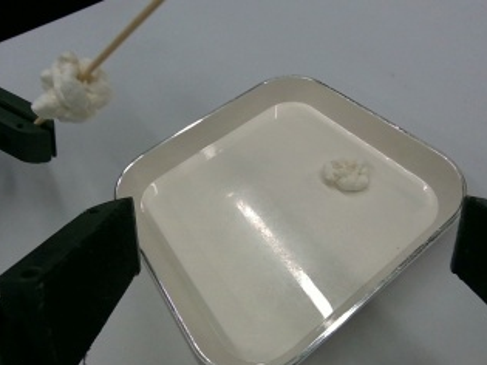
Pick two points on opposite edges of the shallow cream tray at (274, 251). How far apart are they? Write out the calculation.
Actual size: about 15.2 cm
Edge pixels: (163, 293), (415, 138)
Apparent size = sqrt((415 - 163)^2 + (293 - 138)^2) = 296 px
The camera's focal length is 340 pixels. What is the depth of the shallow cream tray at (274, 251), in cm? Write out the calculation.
Distance from the camera = focal length * actual size / apparent size = 340 * 15.2 / 296 = 17.5 cm
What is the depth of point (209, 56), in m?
0.309
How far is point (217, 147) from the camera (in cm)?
22.8
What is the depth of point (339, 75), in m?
0.259
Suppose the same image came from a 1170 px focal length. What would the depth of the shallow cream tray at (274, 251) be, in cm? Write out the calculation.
Distance from the camera = focal length * actual size / apparent size = 1170 * 15.2 / 296 = 60.1 cm
